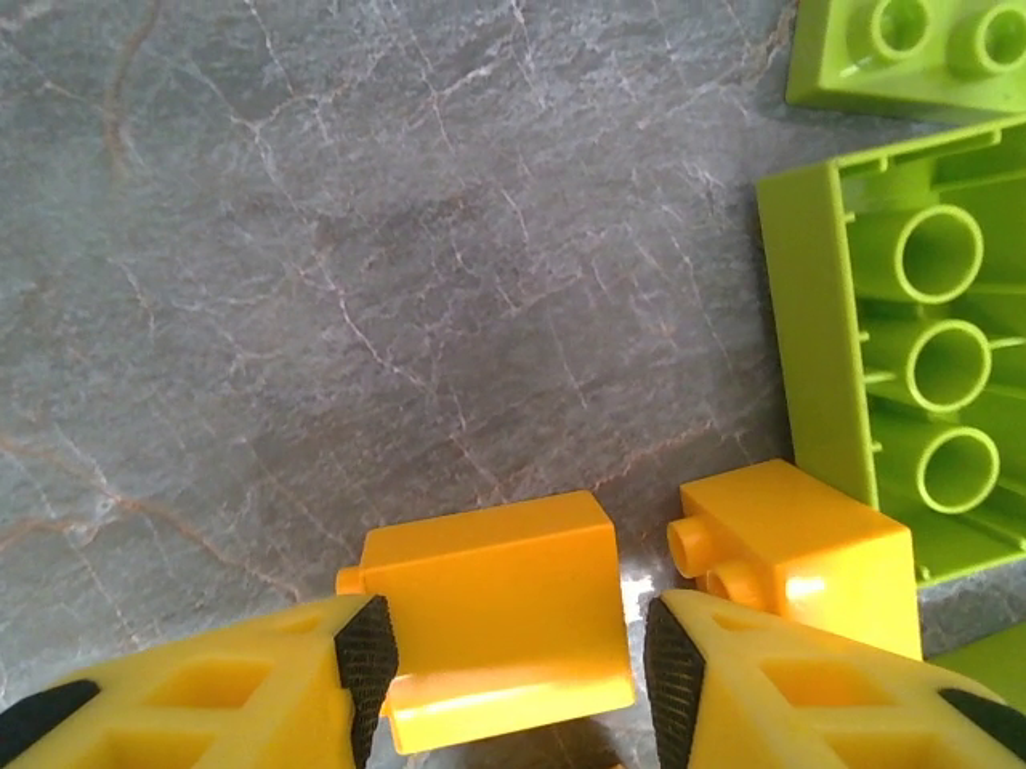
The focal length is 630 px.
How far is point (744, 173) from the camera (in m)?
0.102
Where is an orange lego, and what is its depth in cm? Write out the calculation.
Pixel: (771, 540)
Edge pixels: (683, 508), (914, 580)
Apparent size = √((914 - 683)² + (580 - 508)²) = 242 px
Physical size ≈ 3.4 cm
Distance = focal length × physical size / apparent size = 630 × 3.4 / 242 = 8.9 cm
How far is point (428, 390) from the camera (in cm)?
10.2
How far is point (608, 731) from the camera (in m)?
0.118
